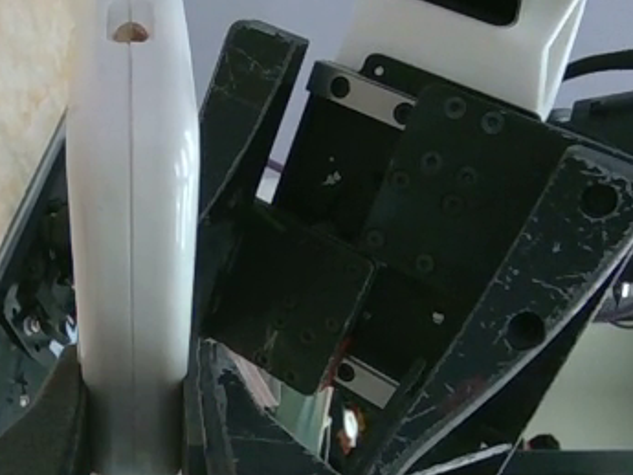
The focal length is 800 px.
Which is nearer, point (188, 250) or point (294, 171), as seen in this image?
point (188, 250)

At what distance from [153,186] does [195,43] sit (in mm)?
768

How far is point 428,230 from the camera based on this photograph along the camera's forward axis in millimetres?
222

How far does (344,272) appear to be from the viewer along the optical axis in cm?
23.2

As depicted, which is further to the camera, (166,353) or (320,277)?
(320,277)

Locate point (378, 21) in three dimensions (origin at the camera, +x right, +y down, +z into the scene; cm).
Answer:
(1.6, -6.0, 23.0)

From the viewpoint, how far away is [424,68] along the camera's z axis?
9.01 inches

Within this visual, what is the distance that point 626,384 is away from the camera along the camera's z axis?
4.483 m

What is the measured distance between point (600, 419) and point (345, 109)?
14.911ft

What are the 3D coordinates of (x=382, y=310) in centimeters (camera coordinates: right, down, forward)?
(1.8, 2.1, 23.9)

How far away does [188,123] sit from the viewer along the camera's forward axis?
0.099 meters

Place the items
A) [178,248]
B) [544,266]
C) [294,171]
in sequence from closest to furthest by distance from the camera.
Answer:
[178,248] → [544,266] → [294,171]

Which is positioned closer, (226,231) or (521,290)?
(521,290)

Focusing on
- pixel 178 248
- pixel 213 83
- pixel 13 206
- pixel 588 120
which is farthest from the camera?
pixel 13 206

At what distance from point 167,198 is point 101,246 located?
0.011 meters

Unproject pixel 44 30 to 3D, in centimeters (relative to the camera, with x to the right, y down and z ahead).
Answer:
(-22.4, -17.2, 63.0)

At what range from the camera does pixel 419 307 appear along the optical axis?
23.3 centimetres

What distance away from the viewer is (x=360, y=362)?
0.803 ft

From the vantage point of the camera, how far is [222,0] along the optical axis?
796mm

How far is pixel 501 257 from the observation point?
0.216m

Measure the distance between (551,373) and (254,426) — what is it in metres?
0.120

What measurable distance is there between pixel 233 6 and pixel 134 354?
0.734m

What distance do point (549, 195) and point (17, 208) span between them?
45.8 centimetres
